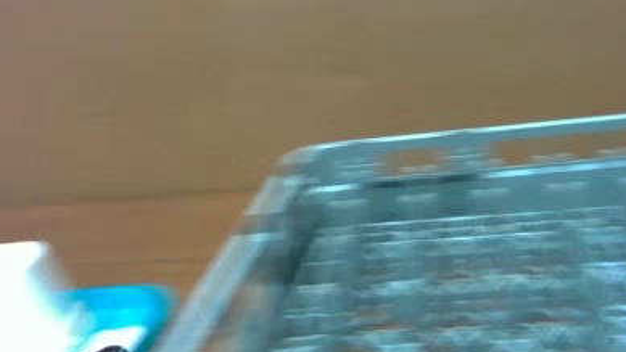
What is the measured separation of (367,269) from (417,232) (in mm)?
65

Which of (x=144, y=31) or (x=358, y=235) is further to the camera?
(x=144, y=31)

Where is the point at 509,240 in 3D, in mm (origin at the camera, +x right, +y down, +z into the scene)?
(170, 56, 434)

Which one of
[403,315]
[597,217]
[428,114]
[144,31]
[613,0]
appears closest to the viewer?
[403,315]

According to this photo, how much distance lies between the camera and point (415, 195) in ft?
1.57

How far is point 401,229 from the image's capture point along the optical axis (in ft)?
1.59

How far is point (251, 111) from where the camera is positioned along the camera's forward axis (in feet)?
2.16

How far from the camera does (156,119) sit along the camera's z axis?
0.71 m

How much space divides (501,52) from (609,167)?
0.587ft

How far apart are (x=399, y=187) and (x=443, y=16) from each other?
0.649 ft

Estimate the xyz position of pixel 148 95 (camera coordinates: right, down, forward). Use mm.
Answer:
(-204, -101, 694)

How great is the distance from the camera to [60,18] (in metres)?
0.69

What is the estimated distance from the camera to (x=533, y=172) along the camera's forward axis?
0.44m

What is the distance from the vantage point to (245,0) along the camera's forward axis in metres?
0.60

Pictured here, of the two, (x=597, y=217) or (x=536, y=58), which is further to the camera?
(x=536, y=58)

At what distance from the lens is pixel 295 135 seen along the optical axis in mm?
652

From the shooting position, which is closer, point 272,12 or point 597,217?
point 597,217

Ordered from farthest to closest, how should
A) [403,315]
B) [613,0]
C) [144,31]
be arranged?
[144,31], [613,0], [403,315]

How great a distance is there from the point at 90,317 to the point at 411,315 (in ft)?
0.91

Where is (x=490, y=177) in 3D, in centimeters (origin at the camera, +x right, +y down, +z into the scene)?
(15.9, 0.1, 45.3)

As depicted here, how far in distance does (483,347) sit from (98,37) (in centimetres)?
58.4

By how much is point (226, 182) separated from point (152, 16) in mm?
220

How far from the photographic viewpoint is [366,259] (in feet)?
1.50
